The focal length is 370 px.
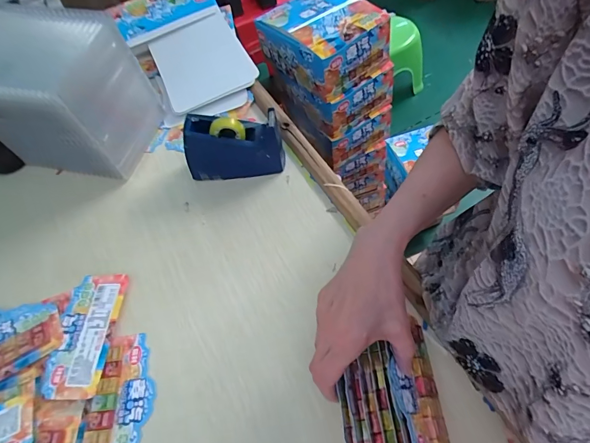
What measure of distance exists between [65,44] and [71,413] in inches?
18.38

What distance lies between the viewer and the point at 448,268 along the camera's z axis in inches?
17.18

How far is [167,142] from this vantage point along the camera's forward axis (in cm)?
61.5

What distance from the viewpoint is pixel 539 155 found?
24.2 cm

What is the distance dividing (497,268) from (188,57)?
0.75 meters

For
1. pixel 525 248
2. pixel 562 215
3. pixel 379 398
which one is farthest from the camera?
pixel 379 398

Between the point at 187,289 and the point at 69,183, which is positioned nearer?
the point at 187,289

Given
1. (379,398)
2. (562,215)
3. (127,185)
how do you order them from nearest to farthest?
(562,215) < (379,398) < (127,185)

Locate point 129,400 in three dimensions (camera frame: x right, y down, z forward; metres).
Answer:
(-0.180, 0.194, 0.405)

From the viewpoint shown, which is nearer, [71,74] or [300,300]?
[300,300]

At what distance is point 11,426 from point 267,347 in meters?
0.28

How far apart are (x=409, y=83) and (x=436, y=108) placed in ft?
0.47

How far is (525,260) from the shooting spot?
240 mm

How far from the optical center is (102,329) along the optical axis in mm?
442

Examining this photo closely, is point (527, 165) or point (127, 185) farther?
point (127, 185)

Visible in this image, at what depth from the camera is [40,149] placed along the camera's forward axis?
560 mm

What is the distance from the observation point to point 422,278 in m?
0.42

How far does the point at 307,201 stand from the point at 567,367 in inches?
13.67

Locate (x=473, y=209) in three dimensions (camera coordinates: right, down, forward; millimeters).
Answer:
(205, -14, 430)

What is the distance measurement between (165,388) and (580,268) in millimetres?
394

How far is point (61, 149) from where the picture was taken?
1.797ft

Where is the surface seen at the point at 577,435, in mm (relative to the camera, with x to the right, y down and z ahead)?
(190, 144, 252)

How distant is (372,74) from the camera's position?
2.248 feet
